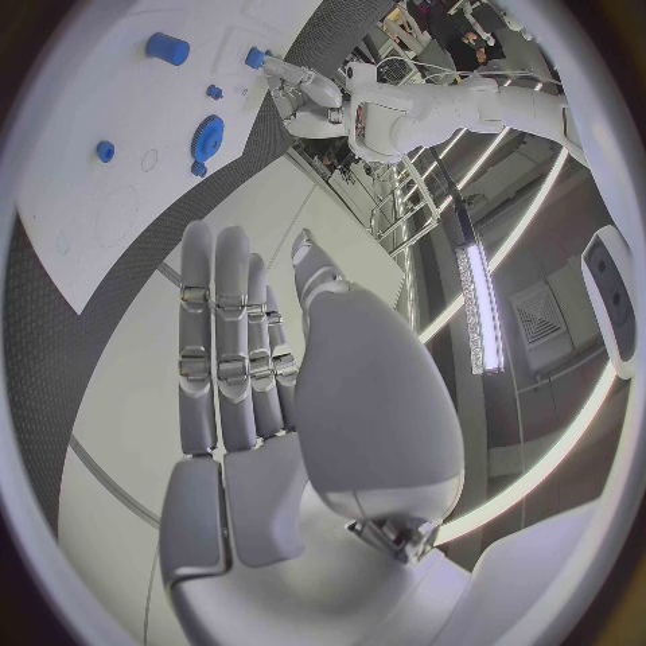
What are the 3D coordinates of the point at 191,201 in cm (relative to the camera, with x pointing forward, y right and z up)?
(26.7, -23.7, 18.5)

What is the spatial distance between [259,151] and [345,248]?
849 mm

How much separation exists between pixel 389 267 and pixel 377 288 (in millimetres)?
183

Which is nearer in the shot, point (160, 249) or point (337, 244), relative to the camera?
point (160, 249)

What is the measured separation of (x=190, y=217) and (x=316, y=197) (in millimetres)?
1063

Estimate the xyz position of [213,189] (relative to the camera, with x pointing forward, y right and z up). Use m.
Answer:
(0.320, -0.227, 0.236)

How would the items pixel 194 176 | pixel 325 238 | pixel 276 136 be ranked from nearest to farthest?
pixel 194 176 < pixel 276 136 < pixel 325 238

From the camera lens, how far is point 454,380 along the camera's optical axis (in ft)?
4.832

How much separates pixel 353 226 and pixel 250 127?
1.017 meters

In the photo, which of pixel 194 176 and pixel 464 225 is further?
pixel 464 225

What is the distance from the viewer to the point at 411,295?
1.973 m

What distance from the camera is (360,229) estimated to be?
1.186 metres

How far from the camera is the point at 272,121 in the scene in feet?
1.100

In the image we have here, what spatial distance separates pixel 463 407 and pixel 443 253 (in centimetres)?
159.3

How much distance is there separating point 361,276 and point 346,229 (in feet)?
0.925

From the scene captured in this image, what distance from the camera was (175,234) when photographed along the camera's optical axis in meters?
0.273

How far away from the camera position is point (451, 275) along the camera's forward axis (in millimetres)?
1842

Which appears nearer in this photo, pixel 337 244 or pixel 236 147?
pixel 236 147

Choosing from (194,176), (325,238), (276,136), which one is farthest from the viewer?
(325,238)

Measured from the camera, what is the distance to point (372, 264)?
1.215 metres

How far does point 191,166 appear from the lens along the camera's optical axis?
0.654 feet

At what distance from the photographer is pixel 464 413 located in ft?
4.200

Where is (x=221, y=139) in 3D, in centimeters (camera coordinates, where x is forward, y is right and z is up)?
(19.8, -14.4, 22.3)
